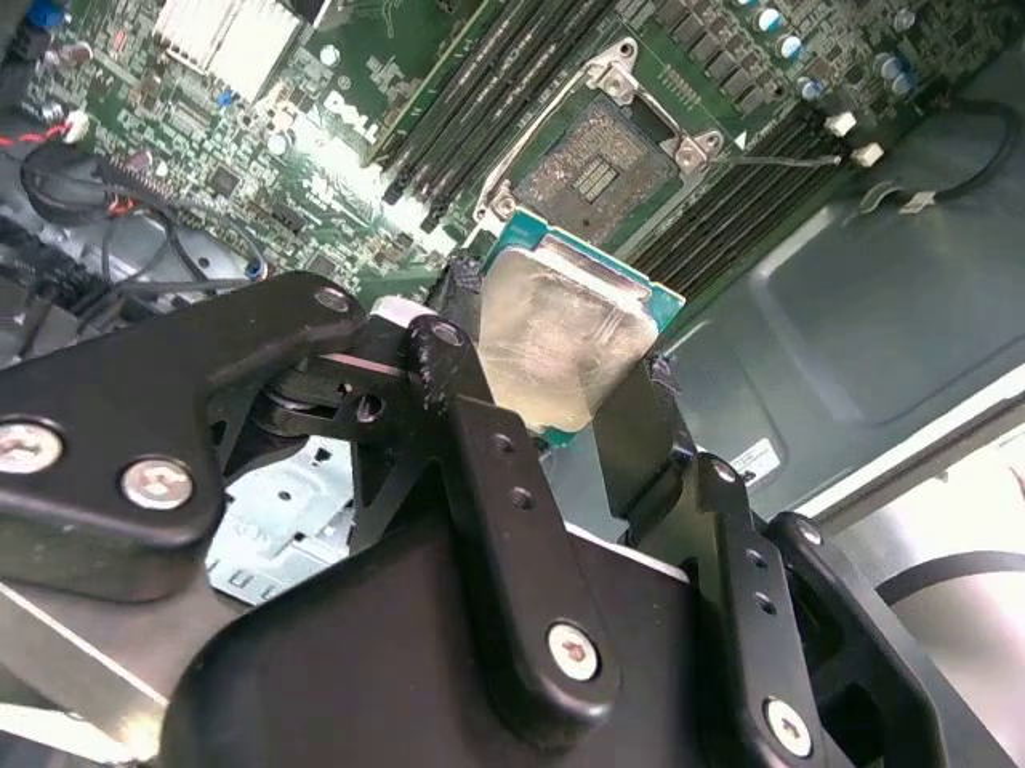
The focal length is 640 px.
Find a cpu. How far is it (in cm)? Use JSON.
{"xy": [562, 336], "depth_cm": 14.5}
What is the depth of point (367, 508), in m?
0.10
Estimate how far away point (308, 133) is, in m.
0.28
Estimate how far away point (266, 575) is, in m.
0.33
